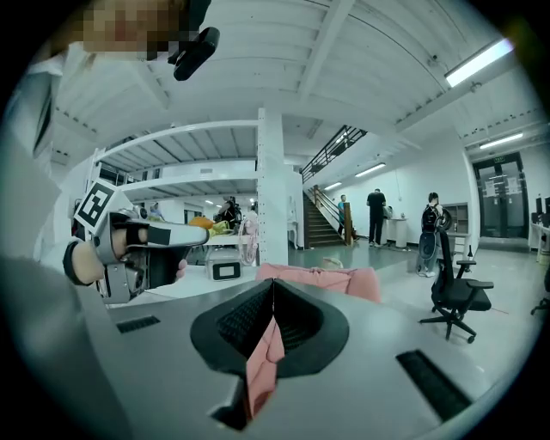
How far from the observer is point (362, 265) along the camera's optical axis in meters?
2.049

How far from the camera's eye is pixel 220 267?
3.266 ft

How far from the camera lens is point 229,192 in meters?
1.360

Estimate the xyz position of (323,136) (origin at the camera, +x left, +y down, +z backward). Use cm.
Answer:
(-162.1, -276.6, -381.2)

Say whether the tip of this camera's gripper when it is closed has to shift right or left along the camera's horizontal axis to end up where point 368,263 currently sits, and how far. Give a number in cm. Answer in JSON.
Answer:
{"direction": "right", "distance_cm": 178.4}

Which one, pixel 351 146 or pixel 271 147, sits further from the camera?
pixel 351 146

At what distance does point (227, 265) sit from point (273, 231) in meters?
0.533

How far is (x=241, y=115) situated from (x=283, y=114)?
23.20 inches

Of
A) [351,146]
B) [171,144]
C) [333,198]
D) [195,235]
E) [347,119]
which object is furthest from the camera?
[333,198]

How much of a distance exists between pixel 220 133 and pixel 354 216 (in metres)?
4.840

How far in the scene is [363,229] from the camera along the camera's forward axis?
13.005 ft

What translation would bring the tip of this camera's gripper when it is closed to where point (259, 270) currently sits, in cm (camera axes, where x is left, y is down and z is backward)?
(8.2, 24.6, -60.4)

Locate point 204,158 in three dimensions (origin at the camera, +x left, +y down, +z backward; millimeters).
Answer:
(829, -693, -1322)

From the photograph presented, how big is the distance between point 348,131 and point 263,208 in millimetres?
4153

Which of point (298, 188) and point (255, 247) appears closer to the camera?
point (255, 247)

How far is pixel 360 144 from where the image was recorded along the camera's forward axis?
268.5 centimetres

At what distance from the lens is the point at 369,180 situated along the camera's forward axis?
142.02 inches

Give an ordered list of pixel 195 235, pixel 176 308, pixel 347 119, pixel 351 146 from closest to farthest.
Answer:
1. pixel 176 308
2. pixel 195 235
3. pixel 347 119
4. pixel 351 146

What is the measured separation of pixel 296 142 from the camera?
4.270 m

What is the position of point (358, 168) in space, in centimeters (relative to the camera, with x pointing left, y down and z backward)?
(-285.1, -168.8, -384.7)

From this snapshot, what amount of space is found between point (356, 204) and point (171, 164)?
202.93 inches

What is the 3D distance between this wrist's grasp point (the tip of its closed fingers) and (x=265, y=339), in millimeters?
698

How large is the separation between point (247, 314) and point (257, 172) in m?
0.840

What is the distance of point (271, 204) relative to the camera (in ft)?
4.198

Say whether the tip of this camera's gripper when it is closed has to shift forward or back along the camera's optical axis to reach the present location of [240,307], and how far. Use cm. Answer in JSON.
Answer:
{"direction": "back", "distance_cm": 3.9}

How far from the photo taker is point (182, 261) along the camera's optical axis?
0.168 m

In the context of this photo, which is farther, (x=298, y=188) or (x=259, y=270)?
(x=298, y=188)
